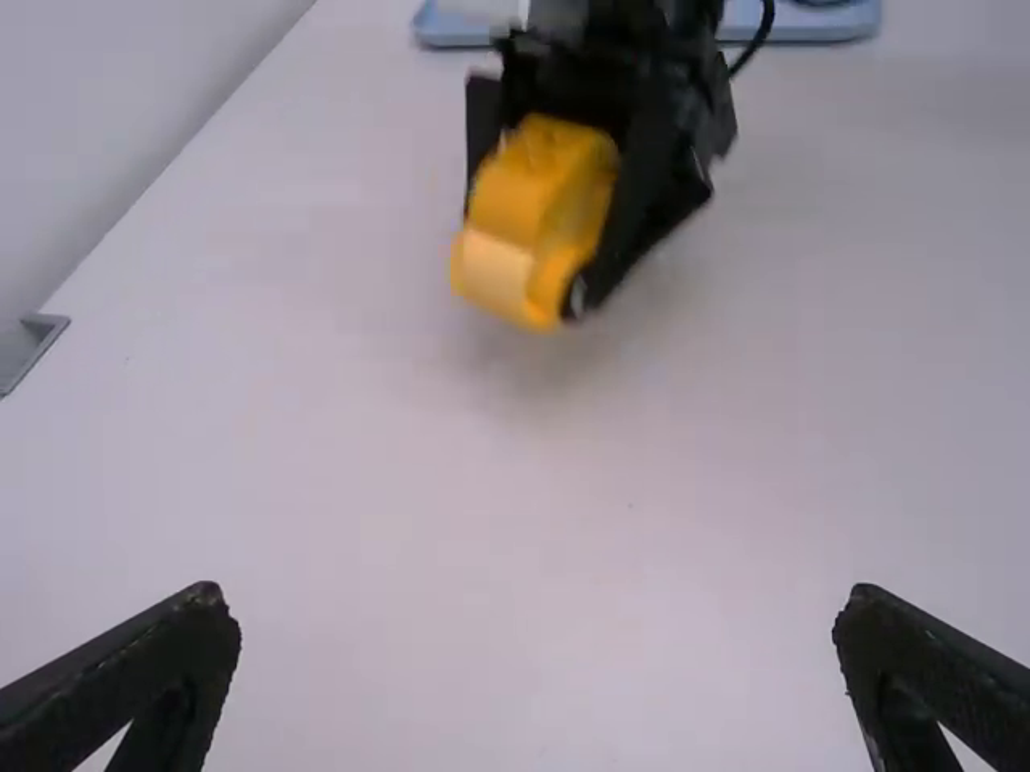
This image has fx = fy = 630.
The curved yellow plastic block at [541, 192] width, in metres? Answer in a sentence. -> The estimated width of the curved yellow plastic block at [541, 192] is 0.051 m.
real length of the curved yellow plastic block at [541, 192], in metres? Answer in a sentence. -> The object referred to as the curved yellow plastic block at [541, 192] is roughly 0.081 m long.
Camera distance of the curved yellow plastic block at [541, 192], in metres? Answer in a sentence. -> The depth of the curved yellow plastic block at [541, 192] is 0.228 m.
